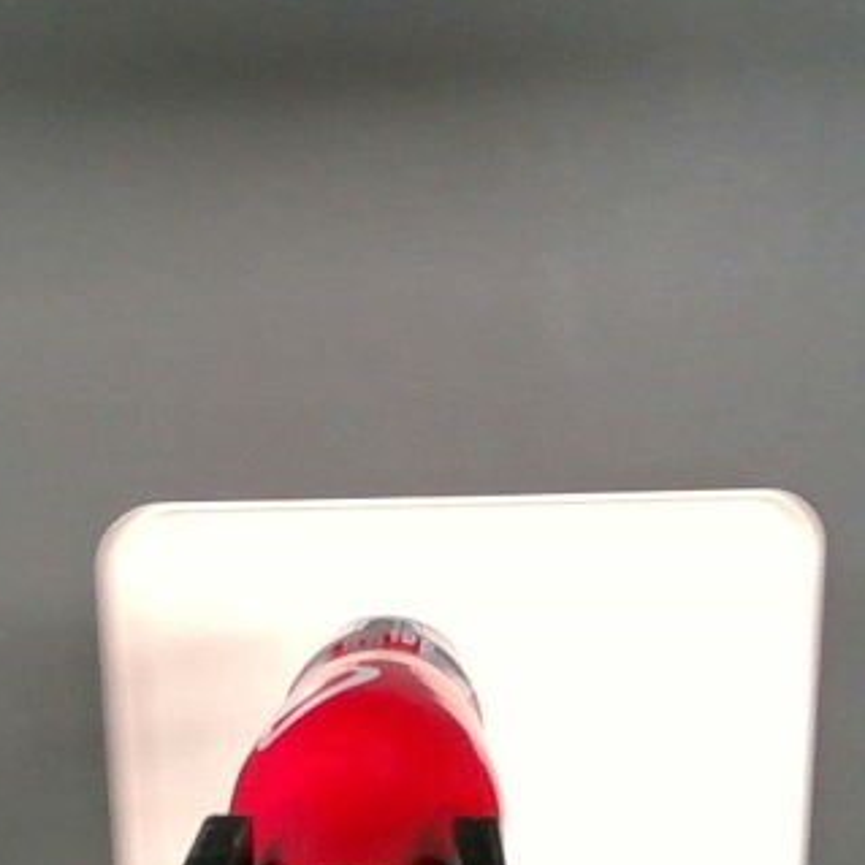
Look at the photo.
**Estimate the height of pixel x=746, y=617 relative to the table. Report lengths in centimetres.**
0.0

